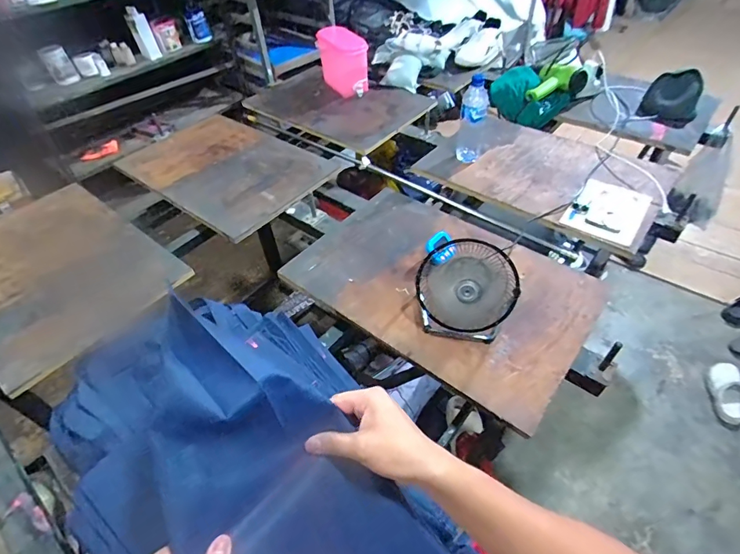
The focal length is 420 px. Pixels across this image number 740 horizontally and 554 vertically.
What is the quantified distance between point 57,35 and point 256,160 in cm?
142.3

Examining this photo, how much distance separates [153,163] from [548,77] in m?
1.312

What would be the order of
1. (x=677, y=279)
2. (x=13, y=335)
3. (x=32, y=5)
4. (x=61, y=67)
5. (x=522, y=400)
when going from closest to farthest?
(x=522, y=400)
(x=13, y=335)
(x=32, y=5)
(x=61, y=67)
(x=677, y=279)

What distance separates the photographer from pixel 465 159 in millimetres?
1193

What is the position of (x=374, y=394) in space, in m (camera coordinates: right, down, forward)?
(0.005, 0.120, 0.425)

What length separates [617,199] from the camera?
1.026m

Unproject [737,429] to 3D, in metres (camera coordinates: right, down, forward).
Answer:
(1.398, 0.579, 1.588)

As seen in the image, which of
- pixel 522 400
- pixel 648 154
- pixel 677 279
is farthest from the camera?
pixel 677 279

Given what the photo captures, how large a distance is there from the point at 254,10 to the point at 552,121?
1739 mm

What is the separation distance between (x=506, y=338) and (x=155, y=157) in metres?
1.225

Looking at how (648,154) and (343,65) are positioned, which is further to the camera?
(343,65)

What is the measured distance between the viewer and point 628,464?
4.987 ft

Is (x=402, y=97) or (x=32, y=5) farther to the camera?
(x=32, y=5)

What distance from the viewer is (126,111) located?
231.2 cm

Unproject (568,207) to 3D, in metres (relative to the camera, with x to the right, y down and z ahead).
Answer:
(0.495, -0.173, 1.041)

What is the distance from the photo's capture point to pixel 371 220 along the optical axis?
105.0 centimetres

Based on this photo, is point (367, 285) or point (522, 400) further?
point (367, 285)

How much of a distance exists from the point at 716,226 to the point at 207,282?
2739 mm

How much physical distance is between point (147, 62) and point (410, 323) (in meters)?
2.281

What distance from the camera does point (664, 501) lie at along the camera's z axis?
147.3 cm

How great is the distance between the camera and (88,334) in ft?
2.751

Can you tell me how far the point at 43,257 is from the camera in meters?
1.051

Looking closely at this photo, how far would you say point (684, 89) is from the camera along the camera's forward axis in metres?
1.312
